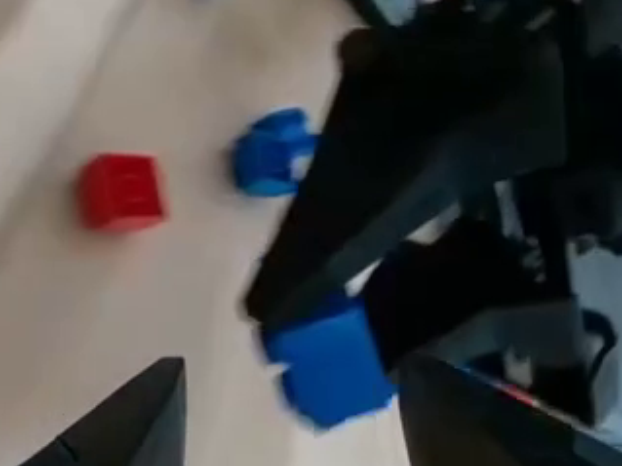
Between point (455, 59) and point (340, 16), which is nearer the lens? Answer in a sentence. Pretty sure it's point (455, 59).
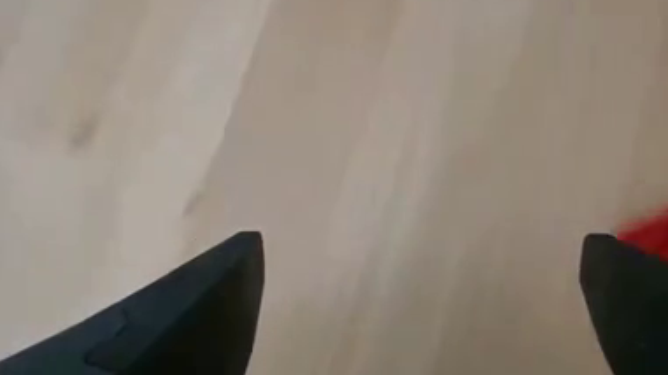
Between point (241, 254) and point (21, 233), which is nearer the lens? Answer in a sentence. Pretty sure it's point (241, 254).
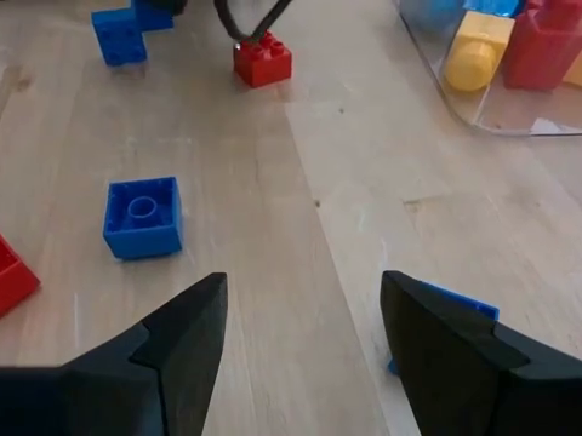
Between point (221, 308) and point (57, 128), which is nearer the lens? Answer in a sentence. Pretty sure it's point (221, 308).
